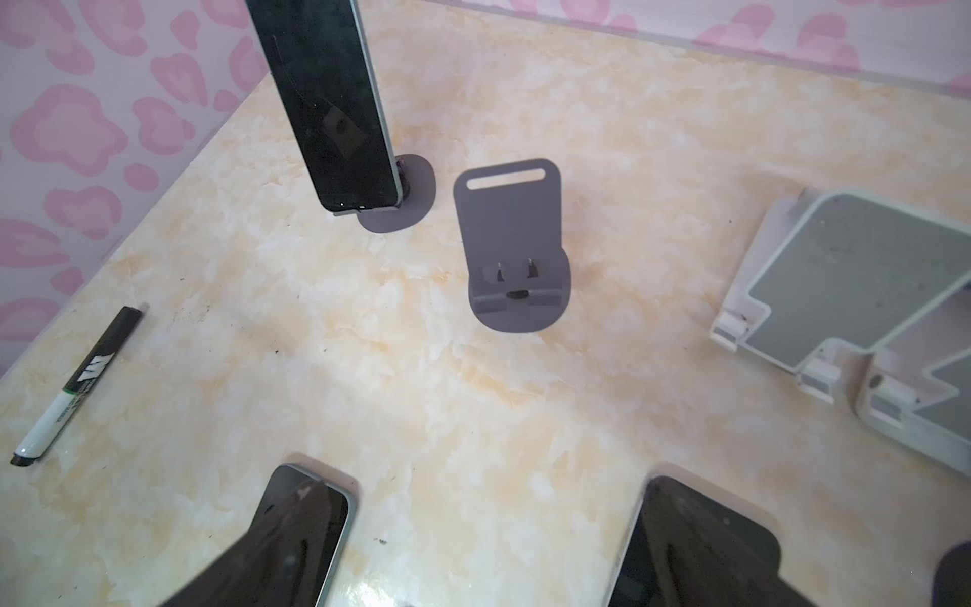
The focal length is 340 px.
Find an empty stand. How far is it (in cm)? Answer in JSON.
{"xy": [512, 236], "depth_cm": 19.8}
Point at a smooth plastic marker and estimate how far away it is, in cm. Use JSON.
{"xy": [79, 384], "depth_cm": 31.0}
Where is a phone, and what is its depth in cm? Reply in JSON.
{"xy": [325, 94], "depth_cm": 23.4}
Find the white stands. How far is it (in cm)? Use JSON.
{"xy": [820, 294], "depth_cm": 18.2}
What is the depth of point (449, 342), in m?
0.270
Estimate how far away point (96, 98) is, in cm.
38.7
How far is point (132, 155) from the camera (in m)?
0.431
